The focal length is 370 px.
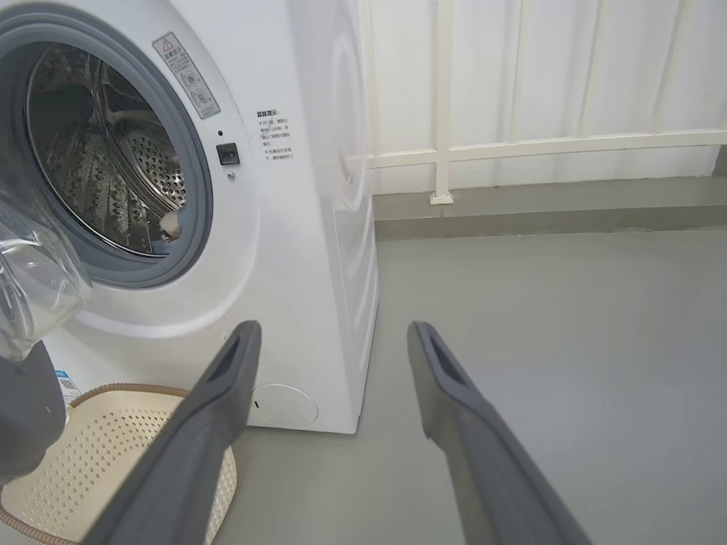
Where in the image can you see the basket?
(141, 440)

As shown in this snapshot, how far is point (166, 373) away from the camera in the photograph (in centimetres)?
51.9

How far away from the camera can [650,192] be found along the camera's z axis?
0.956 metres

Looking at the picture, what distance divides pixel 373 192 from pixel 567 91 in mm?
494

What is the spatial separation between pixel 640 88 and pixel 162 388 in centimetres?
116.3

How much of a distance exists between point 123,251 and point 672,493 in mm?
781

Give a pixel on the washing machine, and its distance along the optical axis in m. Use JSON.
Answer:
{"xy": [292, 249], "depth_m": 0.385}

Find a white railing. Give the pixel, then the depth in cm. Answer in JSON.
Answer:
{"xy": [519, 143], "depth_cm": 90.2}

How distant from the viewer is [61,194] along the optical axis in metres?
0.482

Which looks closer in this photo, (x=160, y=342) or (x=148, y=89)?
(x=148, y=89)

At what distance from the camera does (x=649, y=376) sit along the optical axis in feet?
1.959

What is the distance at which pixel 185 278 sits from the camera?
45.6cm

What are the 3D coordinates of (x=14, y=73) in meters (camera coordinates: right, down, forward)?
(-0.395, -0.228, 0.364)

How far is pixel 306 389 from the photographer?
0.493 metres

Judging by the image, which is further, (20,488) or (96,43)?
(20,488)

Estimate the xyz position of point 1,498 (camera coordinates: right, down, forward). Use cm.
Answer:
(-43.6, 27.6, 38.6)

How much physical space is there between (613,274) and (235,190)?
81.1 centimetres

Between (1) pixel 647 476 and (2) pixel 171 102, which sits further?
(1) pixel 647 476

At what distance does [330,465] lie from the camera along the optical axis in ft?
1.690

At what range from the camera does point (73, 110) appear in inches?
20.36
